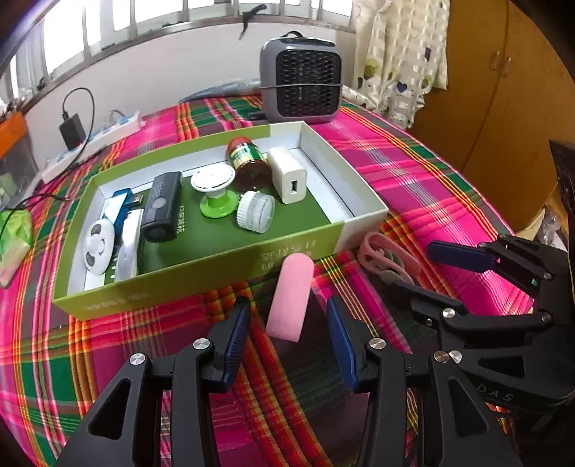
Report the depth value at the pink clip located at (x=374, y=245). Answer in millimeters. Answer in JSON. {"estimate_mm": 148}
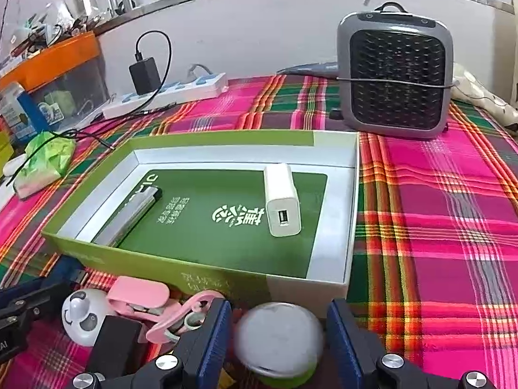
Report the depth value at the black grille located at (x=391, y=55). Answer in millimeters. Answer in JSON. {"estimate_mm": 216}
